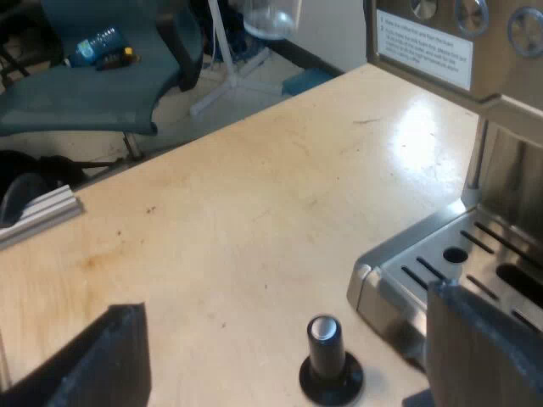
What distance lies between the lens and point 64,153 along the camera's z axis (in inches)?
83.98

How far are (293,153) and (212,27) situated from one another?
1.988 metres

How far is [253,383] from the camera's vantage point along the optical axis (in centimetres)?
42.0

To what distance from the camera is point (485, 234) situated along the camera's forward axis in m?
0.427

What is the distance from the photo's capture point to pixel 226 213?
0.585 meters

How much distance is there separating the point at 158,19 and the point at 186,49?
12.1 centimetres

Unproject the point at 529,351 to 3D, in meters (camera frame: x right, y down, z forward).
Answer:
(0.038, 0.021, 0.080)

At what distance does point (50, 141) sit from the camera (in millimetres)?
2229

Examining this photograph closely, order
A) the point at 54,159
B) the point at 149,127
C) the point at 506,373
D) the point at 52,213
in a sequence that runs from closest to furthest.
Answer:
1. the point at 506,373
2. the point at 52,213
3. the point at 149,127
4. the point at 54,159

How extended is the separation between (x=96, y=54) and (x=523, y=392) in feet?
5.496

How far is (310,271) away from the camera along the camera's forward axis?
0.500 metres

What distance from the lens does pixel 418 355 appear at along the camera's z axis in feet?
1.273

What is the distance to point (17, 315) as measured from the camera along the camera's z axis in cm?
51.7

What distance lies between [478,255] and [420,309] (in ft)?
0.237

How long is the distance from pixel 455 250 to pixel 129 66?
4.295 feet

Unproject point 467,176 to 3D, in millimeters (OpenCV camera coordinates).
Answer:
(151, -29, 416)

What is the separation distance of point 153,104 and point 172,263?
900 mm

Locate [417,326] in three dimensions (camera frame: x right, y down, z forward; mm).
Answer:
(101, 83, 377)

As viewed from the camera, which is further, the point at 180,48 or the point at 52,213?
the point at 180,48

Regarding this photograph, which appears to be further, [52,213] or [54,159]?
[54,159]

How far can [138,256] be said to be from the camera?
55.4 centimetres

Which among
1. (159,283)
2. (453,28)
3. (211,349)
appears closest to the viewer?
(453,28)

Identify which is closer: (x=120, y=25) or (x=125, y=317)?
(x=125, y=317)
